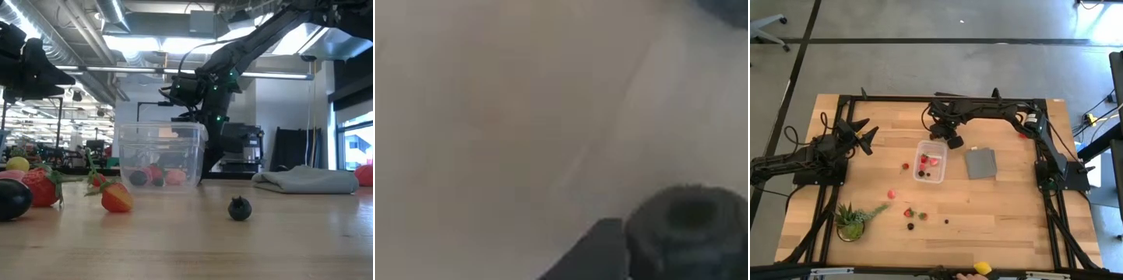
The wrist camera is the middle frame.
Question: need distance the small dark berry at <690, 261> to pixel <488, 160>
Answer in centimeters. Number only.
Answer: 3.7

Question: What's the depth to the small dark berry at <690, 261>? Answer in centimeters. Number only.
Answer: 9.6

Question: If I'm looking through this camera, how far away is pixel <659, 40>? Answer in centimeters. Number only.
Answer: 10.6

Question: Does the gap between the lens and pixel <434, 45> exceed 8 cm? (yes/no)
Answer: yes

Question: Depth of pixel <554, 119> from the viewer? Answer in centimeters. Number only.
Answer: 10.6

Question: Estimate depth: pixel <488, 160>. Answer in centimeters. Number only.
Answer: 10.7

